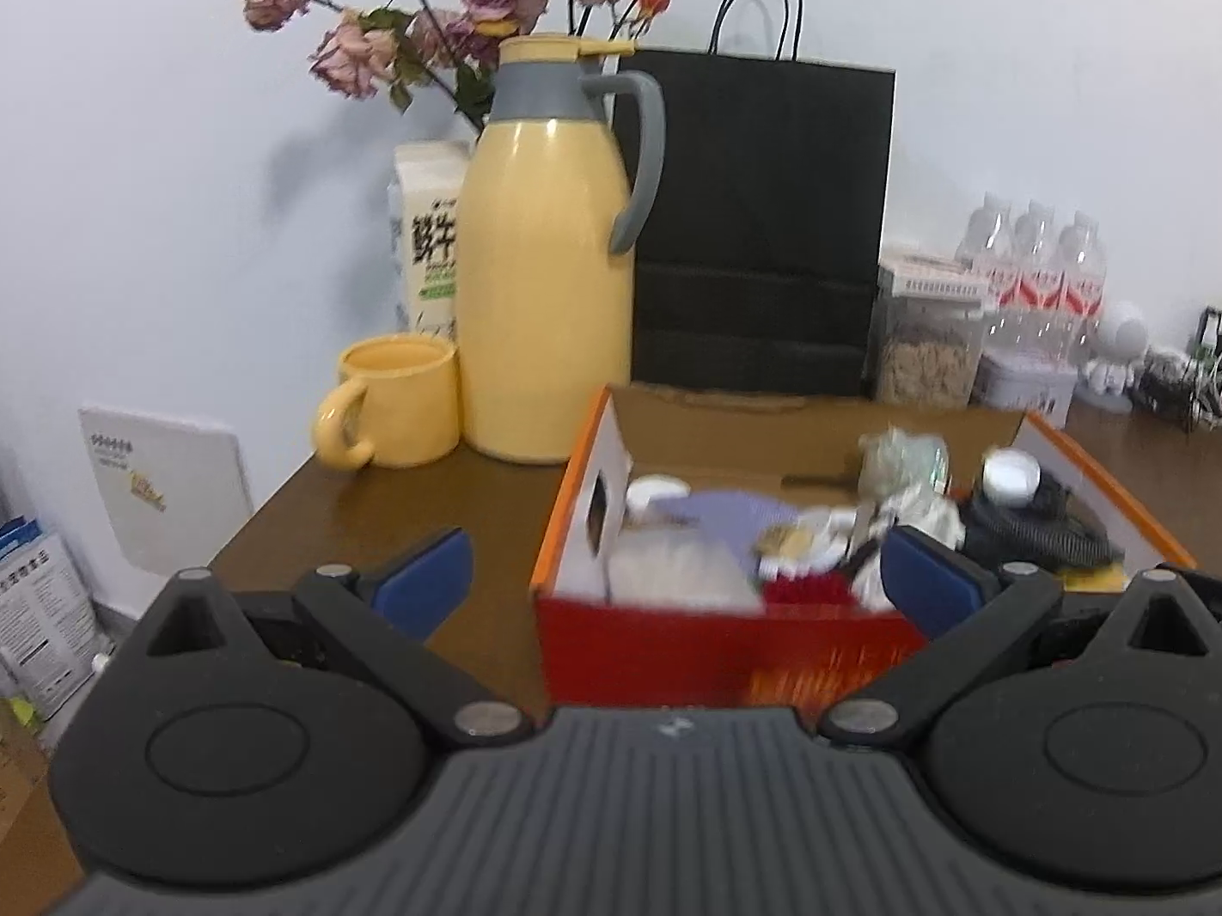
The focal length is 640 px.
<question>For a two-finger grasp, how wide is the yellow thermos jug? Answer in a sentence.</question>
<answer>That'd be about 130 millimeters.</answer>
<question>i need the depth for the yellow thermos jug
Tell me briefly.</question>
<answer>425 millimeters or so.</answer>
